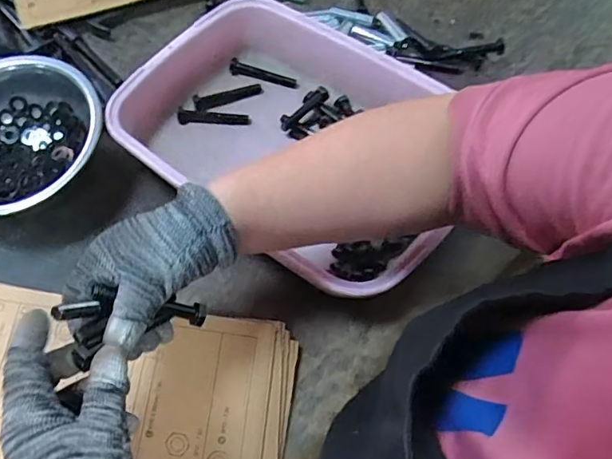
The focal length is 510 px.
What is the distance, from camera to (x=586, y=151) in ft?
0.925

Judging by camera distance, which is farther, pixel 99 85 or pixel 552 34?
pixel 552 34

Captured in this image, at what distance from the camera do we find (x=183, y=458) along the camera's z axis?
359 millimetres

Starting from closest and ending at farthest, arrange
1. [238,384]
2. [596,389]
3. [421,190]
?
[596,389] → [421,190] → [238,384]

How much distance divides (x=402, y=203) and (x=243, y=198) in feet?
0.321

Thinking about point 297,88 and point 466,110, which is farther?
point 297,88

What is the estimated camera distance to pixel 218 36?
55.9cm

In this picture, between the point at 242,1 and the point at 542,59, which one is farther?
the point at 542,59

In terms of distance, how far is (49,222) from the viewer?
48.0 cm

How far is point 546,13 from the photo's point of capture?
698 mm

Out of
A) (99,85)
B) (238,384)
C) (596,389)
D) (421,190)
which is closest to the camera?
(596,389)

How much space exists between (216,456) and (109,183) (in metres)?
0.309

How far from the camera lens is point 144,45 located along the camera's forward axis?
59.9cm

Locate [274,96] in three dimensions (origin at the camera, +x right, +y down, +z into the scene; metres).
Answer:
(-0.040, -0.144, 0.573)

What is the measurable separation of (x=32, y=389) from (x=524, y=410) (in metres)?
0.228

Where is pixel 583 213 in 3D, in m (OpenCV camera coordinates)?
(0.127, -0.006, 0.276)

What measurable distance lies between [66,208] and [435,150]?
0.361m

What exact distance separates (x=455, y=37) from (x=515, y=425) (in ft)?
1.701

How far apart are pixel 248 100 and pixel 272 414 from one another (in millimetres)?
335

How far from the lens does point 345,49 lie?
541 millimetres

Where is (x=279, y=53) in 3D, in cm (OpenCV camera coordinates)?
(-3.5, -18.9, 57.4)

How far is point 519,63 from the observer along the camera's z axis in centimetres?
65.5

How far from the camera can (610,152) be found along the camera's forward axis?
27.2 cm
